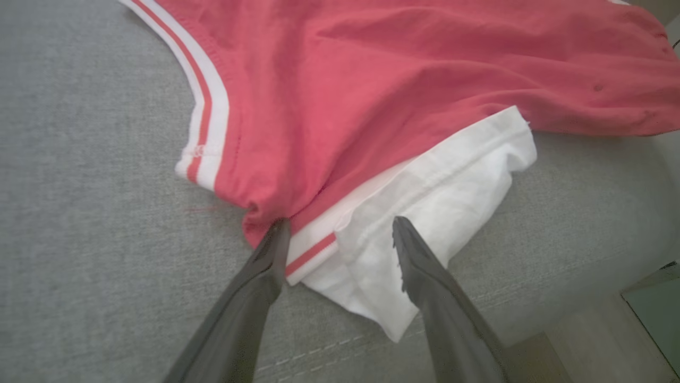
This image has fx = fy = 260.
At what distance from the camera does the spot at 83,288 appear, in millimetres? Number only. 88
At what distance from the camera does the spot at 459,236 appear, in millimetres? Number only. 122
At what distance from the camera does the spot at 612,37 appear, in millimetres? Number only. 200
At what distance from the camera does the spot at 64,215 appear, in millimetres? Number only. 93
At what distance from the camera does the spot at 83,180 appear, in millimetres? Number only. 99
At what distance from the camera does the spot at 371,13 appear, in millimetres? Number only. 160
